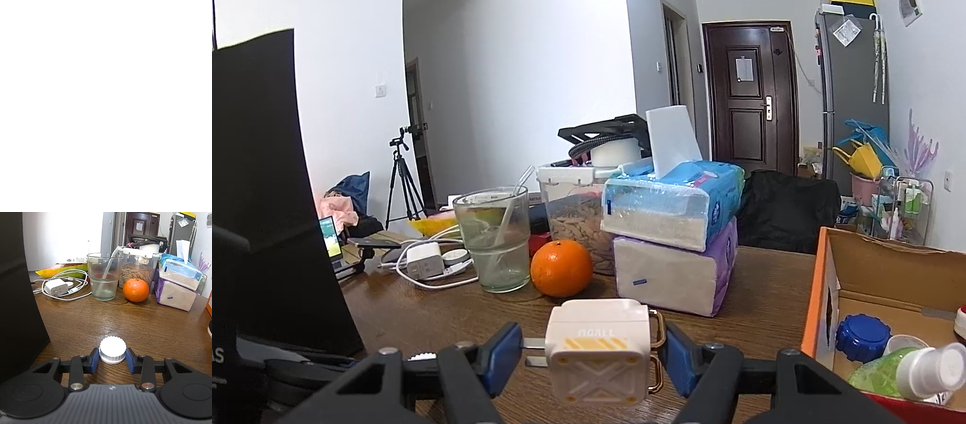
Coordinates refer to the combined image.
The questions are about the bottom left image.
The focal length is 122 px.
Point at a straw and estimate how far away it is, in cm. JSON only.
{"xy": [104, 277], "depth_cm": 26.1}
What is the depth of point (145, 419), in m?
0.04
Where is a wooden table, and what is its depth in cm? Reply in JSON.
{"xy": [146, 323], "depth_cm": 24.1}
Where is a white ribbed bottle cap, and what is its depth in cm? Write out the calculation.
Position in the image: (113, 349)
Opposite edges: (112, 335), (112, 364)
Size in pixels = 364 - 335 = 29 px
Physical size ≈ 3.8 cm
Distance = focal length * physical size / size in pixels = 122 * 3.8 / 29 = 16.0 cm
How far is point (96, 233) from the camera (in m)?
2.02
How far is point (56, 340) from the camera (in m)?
0.19
